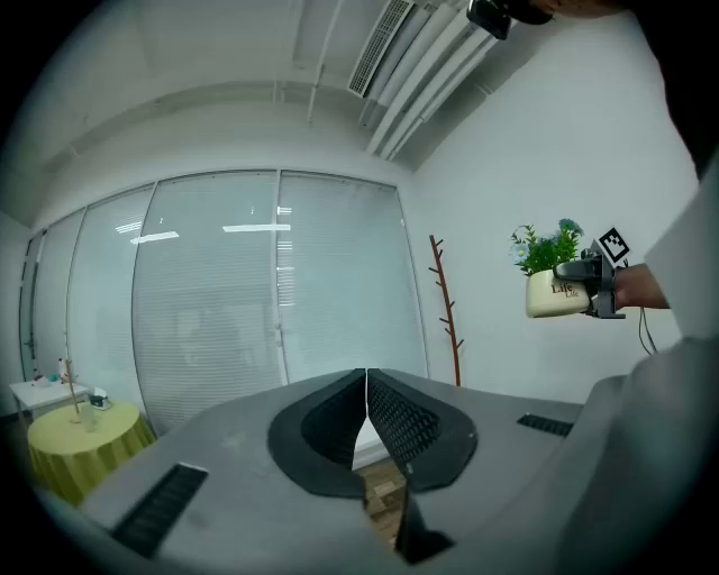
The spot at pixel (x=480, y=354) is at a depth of 1011mm.
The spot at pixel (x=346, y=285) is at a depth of 1099mm.
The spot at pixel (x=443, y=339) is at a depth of 1318mm.
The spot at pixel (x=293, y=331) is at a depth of 933mm.
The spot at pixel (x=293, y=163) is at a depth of 1056mm.
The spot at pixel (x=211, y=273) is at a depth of 773mm.
